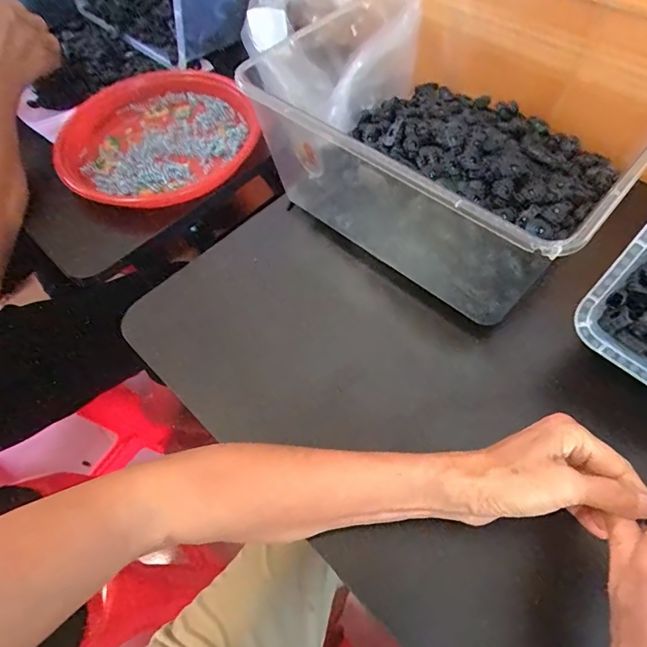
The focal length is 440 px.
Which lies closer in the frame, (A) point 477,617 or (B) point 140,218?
(A) point 477,617

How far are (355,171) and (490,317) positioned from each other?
0.656 ft

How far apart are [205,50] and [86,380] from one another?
1.627 feet

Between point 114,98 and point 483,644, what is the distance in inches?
27.84

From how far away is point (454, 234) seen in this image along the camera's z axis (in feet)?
1.242

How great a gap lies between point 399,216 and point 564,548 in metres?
0.299

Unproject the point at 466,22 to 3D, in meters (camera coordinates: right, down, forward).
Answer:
(0.172, -0.361, 0.526)

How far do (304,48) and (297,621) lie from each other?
685 millimetres

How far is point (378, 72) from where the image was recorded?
0.505 m

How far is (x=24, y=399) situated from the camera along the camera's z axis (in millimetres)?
602

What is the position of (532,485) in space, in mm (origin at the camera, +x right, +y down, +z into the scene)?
(119, 93, 251)

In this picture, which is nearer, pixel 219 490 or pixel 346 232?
pixel 219 490

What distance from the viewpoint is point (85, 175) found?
523mm

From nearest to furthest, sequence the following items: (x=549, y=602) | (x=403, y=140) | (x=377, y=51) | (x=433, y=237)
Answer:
(x=549, y=602) → (x=433, y=237) → (x=403, y=140) → (x=377, y=51)

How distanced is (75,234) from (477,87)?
54.5 centimetres

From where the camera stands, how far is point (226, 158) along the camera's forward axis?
1.715 feet

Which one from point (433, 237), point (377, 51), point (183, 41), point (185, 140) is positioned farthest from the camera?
point (183, 41)

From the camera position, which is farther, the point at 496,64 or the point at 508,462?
the point at 496,64

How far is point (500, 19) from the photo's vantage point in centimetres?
51.2

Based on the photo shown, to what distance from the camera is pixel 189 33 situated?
62.2 cm

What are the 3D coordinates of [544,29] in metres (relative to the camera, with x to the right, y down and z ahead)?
(0.242, -0.322, 0.481)

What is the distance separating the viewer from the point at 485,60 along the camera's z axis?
555 mm

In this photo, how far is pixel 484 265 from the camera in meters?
0.367
